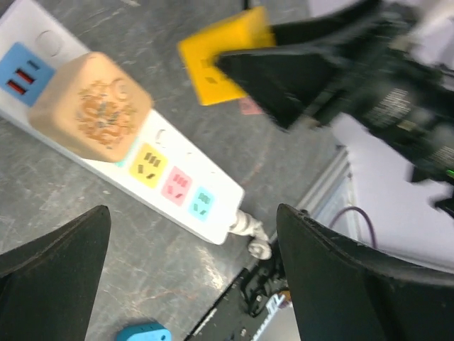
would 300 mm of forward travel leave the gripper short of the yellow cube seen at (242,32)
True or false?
False
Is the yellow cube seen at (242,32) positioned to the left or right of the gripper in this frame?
Right
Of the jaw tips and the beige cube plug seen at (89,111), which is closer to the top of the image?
The beige cube plug seen at (89,111)
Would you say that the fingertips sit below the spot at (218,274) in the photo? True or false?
False
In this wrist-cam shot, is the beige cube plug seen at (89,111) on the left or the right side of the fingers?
Left
